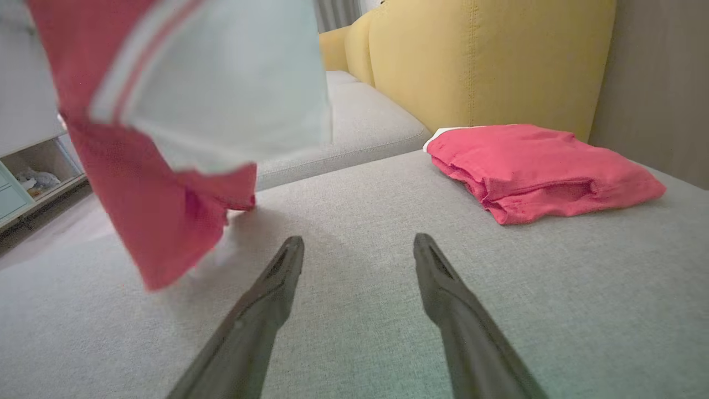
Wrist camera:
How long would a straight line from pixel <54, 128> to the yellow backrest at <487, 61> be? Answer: Roughly 130.8 inches in a straight line.
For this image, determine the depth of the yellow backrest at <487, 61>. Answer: I'd say 19.2 inches.
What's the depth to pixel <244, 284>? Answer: Its depth is about 9.2 inches.
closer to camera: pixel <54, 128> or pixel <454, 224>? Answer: Pixel <454, 224> is in front.
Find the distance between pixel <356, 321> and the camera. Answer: Its depth is about 7.3 inches.
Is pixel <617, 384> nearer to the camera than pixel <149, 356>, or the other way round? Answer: pixel <617, 384>
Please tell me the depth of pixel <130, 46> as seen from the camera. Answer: 5.4 inches, roughly.
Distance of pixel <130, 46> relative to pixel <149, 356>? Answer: It comes to 7.9 inches.
